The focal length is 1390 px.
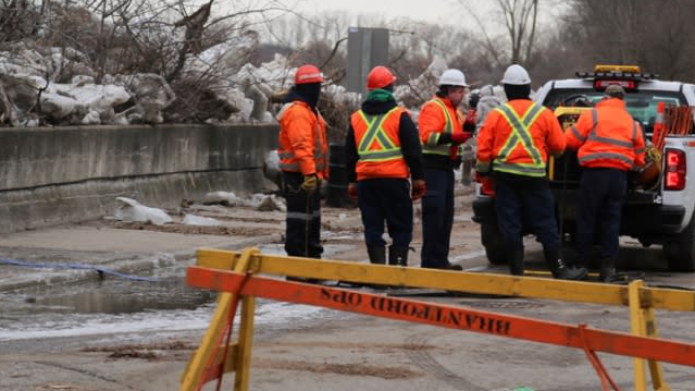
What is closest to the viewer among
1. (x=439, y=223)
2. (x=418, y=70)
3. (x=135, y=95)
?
(x=439, y=223)

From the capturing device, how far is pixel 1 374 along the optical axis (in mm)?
7241

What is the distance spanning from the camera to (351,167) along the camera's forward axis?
455 inches

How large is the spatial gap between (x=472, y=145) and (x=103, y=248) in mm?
12720

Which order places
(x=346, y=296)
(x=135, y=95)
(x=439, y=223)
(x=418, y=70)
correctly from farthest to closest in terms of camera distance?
(x=418, y=70) > (x=135, y=95) > (x=439, y=223) > (x=346, y=296)

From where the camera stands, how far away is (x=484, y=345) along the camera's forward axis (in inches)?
335

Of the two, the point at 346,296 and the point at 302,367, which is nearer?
the point at 346,296

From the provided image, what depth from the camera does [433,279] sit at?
5796mm

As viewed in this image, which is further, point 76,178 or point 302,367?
point 76,178

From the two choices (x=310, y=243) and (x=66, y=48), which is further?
(x=66, y=48)

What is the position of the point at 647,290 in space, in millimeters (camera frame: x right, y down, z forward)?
(1146, 361, 5324)

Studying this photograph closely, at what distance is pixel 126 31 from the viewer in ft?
62.5

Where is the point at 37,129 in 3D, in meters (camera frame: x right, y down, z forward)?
(-3.32, -0.71, 14.91)

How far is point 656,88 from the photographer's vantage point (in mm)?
13400

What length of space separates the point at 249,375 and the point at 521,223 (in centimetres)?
464

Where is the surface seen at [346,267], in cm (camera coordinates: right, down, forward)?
(0, 31, 603)

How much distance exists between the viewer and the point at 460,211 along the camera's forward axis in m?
20.5

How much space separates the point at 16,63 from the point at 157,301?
22.0 feet

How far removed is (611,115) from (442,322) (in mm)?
6476

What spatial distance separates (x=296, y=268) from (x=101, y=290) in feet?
18.0

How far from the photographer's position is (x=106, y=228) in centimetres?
1513

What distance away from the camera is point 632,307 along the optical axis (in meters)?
5.32

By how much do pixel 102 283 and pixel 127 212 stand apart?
14.5 feet
